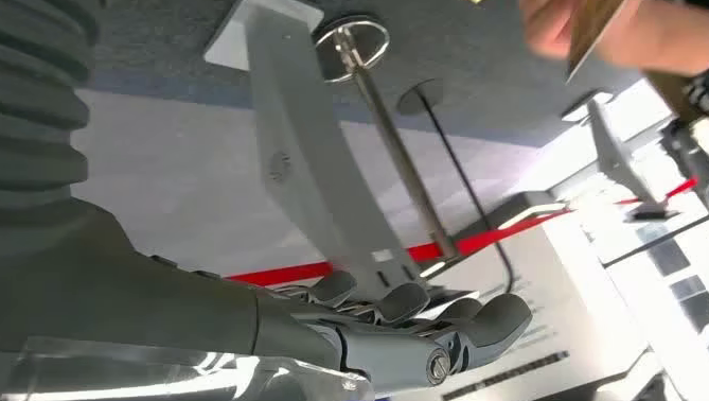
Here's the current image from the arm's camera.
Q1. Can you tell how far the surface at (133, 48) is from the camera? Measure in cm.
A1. about 140.9cm

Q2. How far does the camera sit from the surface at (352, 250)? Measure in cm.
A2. about 112.5cm

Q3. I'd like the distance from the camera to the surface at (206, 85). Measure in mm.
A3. about 1675mm

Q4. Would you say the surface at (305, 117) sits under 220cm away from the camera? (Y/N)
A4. Y

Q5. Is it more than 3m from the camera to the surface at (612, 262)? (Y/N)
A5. Y

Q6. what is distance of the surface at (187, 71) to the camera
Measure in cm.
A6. about 158.2cm

